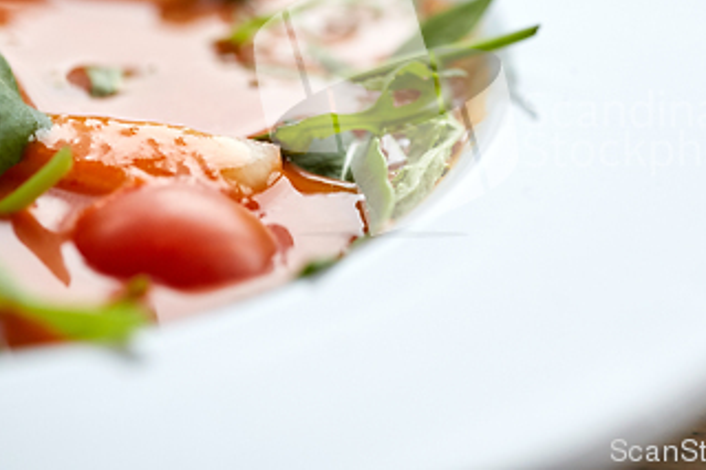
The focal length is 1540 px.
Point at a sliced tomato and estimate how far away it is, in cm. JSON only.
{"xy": [175, 237], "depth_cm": 20.6}
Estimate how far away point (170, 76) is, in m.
0.255
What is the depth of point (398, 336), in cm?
19.5
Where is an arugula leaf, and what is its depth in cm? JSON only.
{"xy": [387, 102], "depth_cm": 23.1}
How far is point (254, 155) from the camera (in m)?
0.229
